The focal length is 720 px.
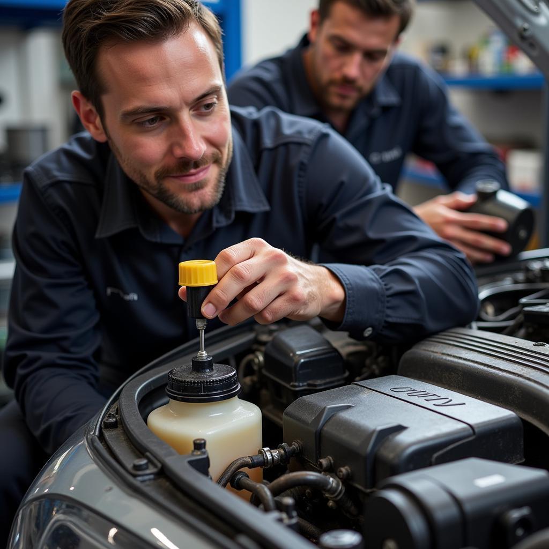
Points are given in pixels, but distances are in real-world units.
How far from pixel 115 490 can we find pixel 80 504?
0.04 metres

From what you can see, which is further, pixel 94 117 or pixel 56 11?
pixel 56 11

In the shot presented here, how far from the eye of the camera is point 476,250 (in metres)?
1.44

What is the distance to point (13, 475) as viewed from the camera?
1104mm

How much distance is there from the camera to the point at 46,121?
3.33m

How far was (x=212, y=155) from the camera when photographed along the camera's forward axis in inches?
44.9

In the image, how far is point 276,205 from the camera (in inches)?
51.3

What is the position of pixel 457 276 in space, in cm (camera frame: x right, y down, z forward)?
(28, 0, 110)

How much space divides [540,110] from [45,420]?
10.5ft

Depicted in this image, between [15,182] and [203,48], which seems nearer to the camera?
[203,48]

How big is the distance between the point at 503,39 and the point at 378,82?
1.49 m

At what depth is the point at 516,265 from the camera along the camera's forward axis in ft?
4.66

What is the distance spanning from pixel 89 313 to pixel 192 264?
0.53 metres

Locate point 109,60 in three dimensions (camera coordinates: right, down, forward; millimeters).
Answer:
(-251, -327, 1096)

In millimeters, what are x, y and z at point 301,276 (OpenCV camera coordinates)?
(35, 2, 929)

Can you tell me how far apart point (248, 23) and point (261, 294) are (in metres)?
3.42

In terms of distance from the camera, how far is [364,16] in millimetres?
1818

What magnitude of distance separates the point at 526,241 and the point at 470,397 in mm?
739

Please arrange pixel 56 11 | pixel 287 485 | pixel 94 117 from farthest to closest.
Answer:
pixel 56 11 → pixel 94 117 → pixel 287 485

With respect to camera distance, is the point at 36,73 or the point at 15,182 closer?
the point at 15,182

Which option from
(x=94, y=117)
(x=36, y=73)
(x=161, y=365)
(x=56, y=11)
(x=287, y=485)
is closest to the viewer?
(x=287, y=485)

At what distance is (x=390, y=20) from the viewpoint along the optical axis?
1838mm

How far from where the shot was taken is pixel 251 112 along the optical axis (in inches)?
57.8
